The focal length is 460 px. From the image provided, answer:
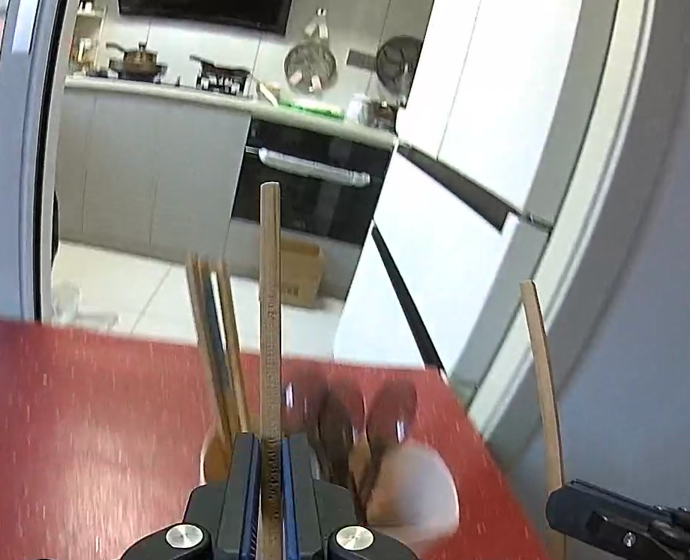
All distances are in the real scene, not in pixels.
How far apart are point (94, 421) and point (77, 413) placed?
0.070 feet

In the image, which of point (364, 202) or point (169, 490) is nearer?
point (169, 490)

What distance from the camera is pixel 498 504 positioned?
1.460 feet

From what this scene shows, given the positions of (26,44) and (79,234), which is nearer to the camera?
(26,44)

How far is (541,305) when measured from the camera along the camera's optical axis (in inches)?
20.43

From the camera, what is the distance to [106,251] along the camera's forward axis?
75.95 inches

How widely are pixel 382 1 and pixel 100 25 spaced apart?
57.03 inches

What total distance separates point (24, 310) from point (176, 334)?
1045mm

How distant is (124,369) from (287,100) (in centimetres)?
201.4

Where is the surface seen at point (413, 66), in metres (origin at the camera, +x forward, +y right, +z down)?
(2.220, 0.386, -1.111)

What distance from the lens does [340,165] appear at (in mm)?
1901

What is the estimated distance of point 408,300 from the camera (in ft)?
3.277

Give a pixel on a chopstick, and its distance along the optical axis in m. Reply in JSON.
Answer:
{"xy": [268, 294], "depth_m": 0.138}

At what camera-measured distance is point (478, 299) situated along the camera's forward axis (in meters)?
0.686

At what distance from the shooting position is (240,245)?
6.544 ft

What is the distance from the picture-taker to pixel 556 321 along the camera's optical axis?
503 mm

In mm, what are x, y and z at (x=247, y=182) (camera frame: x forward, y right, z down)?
(1885, -400, -414)

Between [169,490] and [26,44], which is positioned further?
[26,44]
